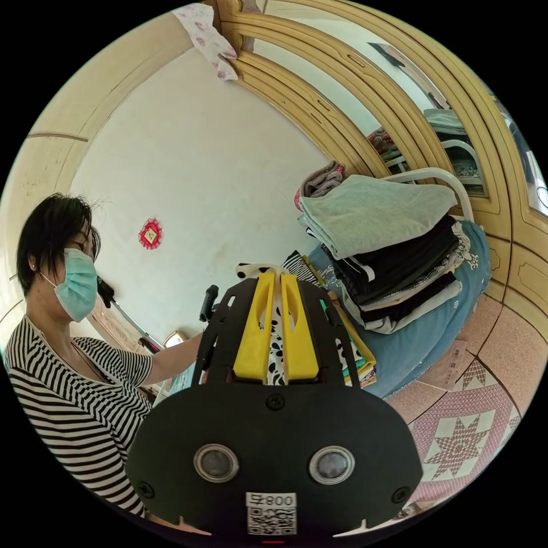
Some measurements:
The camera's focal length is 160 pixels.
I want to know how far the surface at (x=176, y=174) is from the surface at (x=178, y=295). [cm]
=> Roughly 119.1 cm in a straight line.
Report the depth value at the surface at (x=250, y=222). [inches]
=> Approximately 52.2 in.
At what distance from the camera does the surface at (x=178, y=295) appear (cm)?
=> Roughly 149.2 cm.
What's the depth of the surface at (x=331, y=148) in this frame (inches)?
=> It's 42.0 in away.
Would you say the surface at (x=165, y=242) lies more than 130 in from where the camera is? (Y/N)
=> N.
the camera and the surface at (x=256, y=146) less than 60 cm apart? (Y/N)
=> N.
